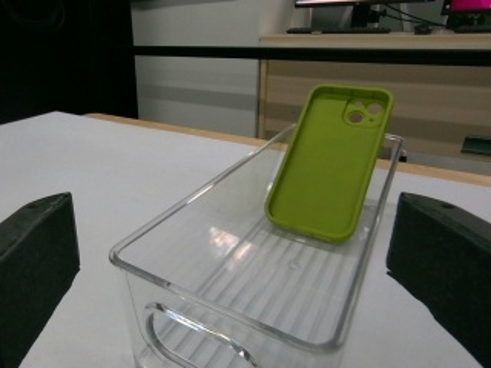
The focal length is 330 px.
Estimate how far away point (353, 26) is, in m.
1.662
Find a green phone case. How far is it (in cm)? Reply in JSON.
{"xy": [329, 161], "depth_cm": 29.7}
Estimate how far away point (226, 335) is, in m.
0.127
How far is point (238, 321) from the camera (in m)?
0.114
